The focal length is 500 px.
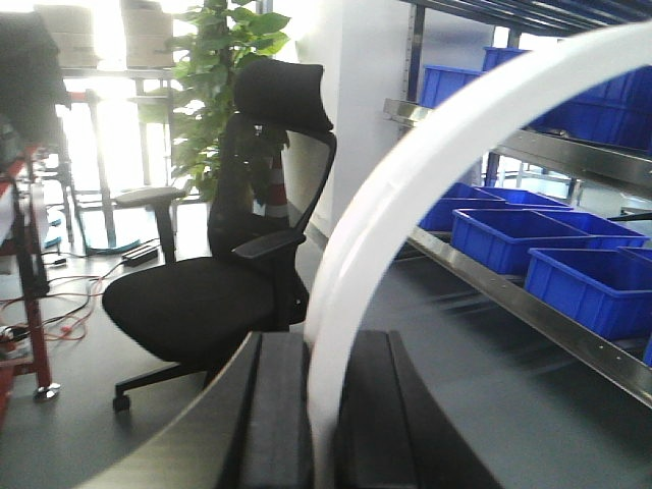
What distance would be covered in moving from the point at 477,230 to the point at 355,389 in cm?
189.3

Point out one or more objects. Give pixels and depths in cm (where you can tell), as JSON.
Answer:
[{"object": "steel shelf", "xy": [531, 316]}, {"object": "PVC pipe", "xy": [509, 97], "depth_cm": 8.1}]

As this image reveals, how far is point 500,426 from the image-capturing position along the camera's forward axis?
5.473 feet

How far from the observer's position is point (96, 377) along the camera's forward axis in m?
1.883

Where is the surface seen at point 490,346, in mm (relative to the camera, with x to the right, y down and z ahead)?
(735, 522, 2117)

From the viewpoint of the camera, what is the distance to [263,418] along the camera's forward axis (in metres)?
0.081

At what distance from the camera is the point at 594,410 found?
1783 millimetres

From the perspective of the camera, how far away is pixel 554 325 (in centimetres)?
149.0

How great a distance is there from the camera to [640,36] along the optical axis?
0.276ft

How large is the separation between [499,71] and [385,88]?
2.558 m

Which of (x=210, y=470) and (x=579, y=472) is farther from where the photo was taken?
(x=579, y=472)

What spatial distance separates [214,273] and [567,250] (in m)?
1.194

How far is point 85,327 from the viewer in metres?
2.205

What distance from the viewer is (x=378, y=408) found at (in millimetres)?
81

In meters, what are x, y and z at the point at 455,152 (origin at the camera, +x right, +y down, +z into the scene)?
(0.023, -0.012, 0.082)

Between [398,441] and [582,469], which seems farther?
[582,469]

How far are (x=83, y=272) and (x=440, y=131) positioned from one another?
2.975m

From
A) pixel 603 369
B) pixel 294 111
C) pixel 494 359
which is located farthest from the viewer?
pixel 494 359
